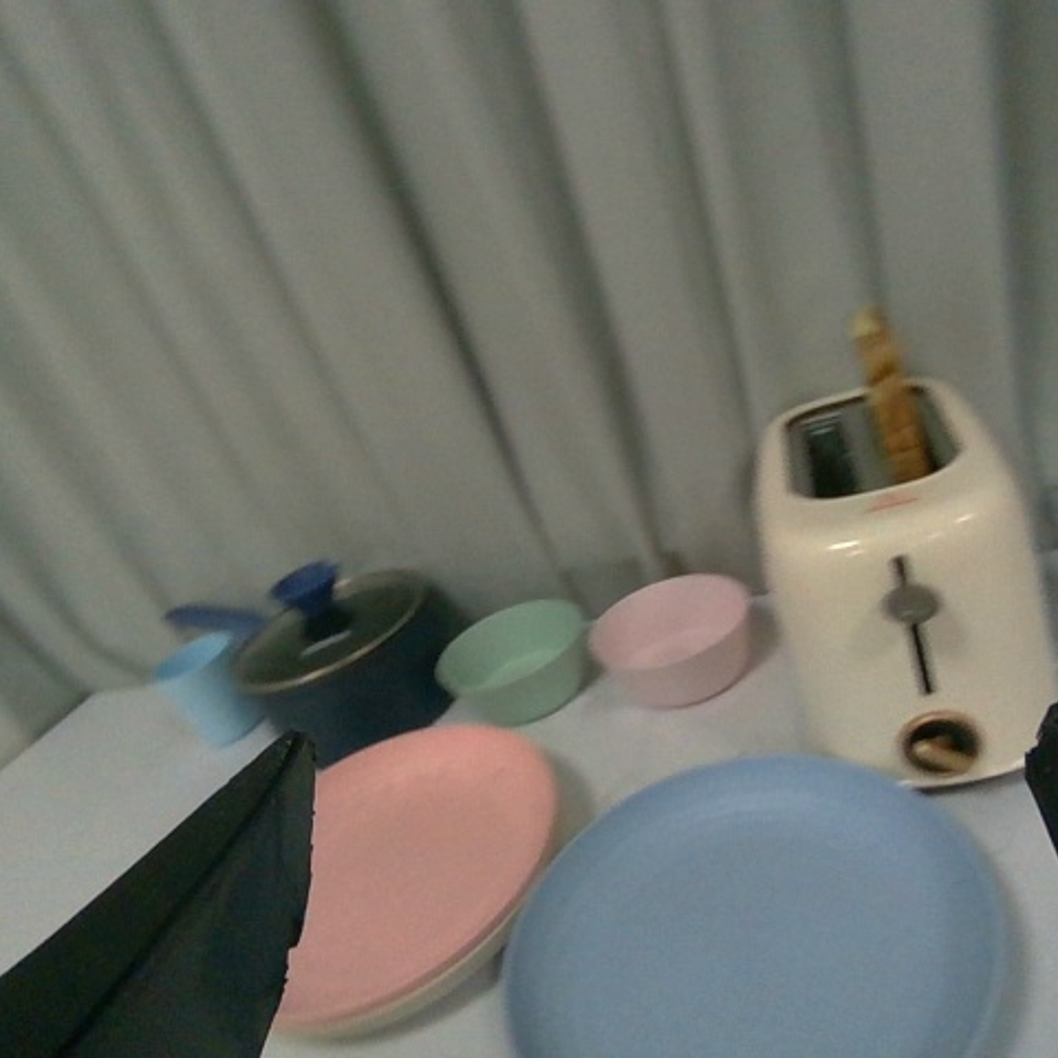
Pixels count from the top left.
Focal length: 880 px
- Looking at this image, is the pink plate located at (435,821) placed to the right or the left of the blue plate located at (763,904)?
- left
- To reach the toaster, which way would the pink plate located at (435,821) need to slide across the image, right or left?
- right
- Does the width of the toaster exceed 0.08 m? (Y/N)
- Y
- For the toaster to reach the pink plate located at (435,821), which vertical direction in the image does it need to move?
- down
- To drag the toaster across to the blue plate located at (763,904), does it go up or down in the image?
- down
